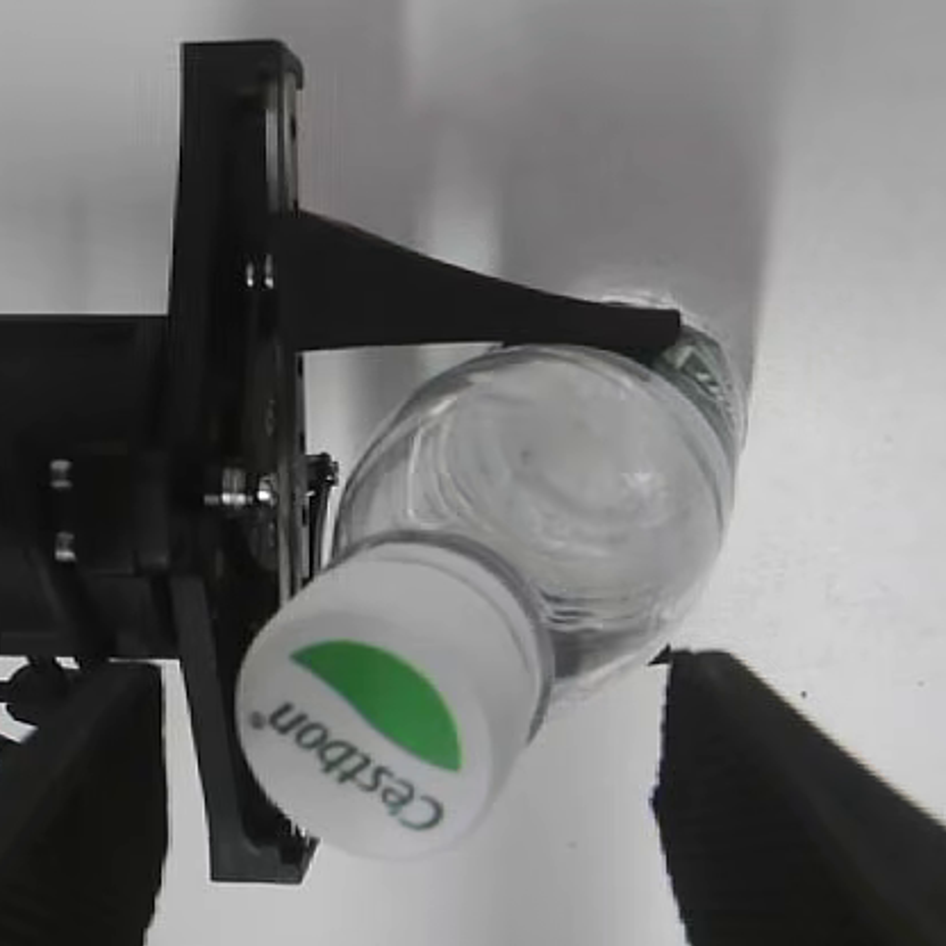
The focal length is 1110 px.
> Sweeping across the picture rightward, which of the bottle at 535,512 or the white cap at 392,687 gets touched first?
The white cap.
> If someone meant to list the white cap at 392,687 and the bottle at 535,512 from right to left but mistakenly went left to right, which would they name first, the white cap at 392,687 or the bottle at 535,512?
The white cap.
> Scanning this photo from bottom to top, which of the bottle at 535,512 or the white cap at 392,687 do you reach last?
The bottle.
